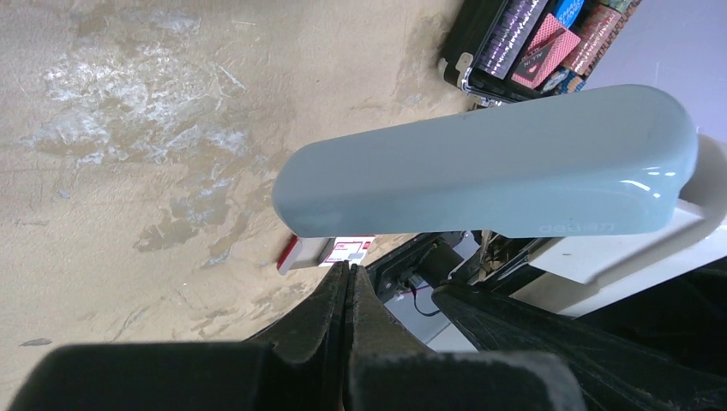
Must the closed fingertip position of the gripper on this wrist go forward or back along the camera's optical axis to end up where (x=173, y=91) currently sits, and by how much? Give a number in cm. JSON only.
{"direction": "forward", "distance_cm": 3.4}

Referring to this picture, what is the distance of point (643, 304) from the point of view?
0.431ft

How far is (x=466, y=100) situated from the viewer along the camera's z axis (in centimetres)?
38.2

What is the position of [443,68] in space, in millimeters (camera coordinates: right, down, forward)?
(61, -115, 300)

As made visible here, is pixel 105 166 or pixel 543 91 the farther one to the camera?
pixel 543 91

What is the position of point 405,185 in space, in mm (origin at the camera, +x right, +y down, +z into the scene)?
(9, -6, 90)

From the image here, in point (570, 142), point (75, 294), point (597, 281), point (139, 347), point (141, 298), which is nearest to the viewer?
point (139, 347)

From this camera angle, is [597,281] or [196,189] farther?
[196,189]

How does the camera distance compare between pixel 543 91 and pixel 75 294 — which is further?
pixel 543 91

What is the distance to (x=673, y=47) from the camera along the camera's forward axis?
18.63 inches

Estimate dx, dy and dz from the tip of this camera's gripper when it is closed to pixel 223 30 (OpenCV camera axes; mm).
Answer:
(-64, -113, 33)

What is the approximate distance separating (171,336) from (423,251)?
33.7 centimetres

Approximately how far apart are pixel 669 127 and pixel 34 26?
0.661 ft

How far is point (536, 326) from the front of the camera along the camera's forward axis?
11.4cm

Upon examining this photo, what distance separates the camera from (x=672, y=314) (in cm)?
12.8

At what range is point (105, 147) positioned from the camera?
178 mm

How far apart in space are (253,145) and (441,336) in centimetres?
91.1

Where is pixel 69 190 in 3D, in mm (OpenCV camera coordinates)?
(-147, -9, 178)

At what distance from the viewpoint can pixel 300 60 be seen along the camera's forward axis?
0.222 metres

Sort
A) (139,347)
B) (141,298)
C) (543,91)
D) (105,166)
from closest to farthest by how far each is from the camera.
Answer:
(139,347) < (105,166) < (141,298) < (543,91)

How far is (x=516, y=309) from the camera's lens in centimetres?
11.9

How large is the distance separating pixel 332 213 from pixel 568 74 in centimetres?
45.7

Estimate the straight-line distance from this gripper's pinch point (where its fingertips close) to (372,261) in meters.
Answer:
0.328

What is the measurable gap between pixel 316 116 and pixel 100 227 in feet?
0.478

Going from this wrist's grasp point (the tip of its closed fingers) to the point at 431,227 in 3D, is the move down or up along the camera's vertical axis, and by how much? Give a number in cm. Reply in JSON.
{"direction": "up", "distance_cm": 2.0}

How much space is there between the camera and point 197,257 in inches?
10.36

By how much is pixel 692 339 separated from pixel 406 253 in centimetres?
38.7
